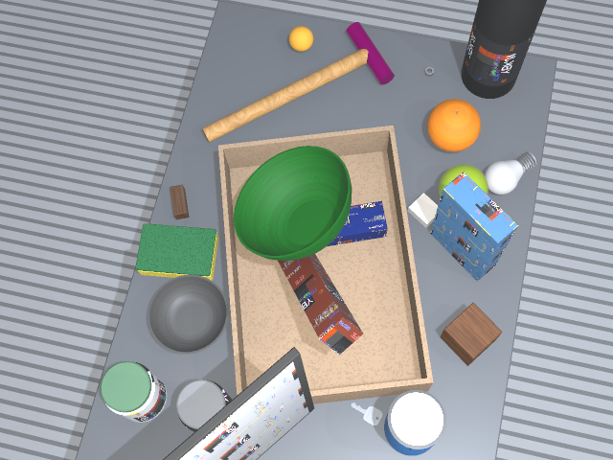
### Along the viewing direction, how far away is the can seen at (415,423)?
(a) 0.67 m (b) 1.04 m
b

### What distance is the hammer seen at (307,83) from the camera at?
(a) 1.31 m (b) 2.66 m (c) 5.42 m (d) 11.01 m
a

### What's the straight distance from the can seen at (415,423) over to the point at (282,189)?
(a) 0.71 m (b) 0.39 m
b

### The bulb seen at (508,172) — depth?
(a) 0.72 m (b) 1.22 m (c) 2.07 m (d) 0.42 m
b

### Quick sanity check: the jar seen at (200,402) more than 0.6 m out from the camera?
(a) No (b) Yes
b

### Is the point at (50,263) or the point at (284,224) the nearer one?
(a) the point at (284,224) (b) the point at (50,263)
a

### What's the distance from my viewpoint to the point at (382,207)?
(a) 0.60 m (b) 1.22 m
b

### Nearer to camera: the point at (282,189), or the point at (76,251)?
(a) the point at (282,189) (b) the point at (76,251)
a

